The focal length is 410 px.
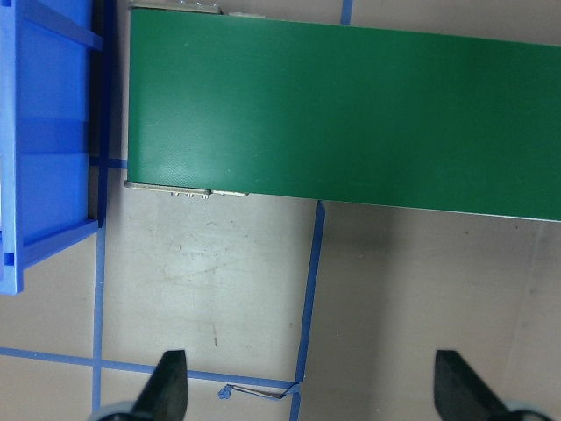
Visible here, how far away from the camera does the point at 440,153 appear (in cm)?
36.0

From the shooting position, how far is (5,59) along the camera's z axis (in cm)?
28.7

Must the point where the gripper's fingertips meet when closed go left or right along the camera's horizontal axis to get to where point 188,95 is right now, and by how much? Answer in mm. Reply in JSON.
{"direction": "left", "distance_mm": 95}

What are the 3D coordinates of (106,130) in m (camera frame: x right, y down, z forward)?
(-0.186, -0.087, 0.430)

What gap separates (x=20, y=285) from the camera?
0.32 meters

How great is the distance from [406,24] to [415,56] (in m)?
0.08

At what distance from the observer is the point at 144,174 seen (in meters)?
0.37

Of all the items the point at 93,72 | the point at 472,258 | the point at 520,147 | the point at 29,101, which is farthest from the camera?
the point at 472,258

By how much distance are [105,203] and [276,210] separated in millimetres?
187

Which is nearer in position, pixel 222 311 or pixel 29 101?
pixel 29 101

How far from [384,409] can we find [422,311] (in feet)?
0.42

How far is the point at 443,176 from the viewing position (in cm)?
36.3

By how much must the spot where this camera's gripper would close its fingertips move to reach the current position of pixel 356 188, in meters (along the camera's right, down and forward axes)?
(0.054, -0.079, 0.207)

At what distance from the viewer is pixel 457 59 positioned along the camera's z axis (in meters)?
0.35

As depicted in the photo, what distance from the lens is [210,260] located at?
45.3 centimetres

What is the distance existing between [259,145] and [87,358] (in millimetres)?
334

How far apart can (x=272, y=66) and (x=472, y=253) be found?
11.48 inches

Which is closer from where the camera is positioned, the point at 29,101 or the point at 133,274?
the point at 29,101

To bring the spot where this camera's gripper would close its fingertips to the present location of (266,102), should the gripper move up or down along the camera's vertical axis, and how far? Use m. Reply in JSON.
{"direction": "up", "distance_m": 0.154}

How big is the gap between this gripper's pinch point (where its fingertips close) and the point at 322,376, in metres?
0.34

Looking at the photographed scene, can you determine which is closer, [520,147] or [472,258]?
[520,147]

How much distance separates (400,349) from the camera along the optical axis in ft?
1.53

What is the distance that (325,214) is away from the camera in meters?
0.44

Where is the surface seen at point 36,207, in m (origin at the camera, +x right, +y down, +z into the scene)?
(-0.210, -0.004, 0.345)

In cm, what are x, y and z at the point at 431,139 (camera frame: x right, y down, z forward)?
(13.1, -6.4, 35.8)

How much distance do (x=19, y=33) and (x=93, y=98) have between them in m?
0.14

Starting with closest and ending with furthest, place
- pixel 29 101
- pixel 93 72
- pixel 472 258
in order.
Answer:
pixel 29 101 < pixel 93 72 < pixel 472 258
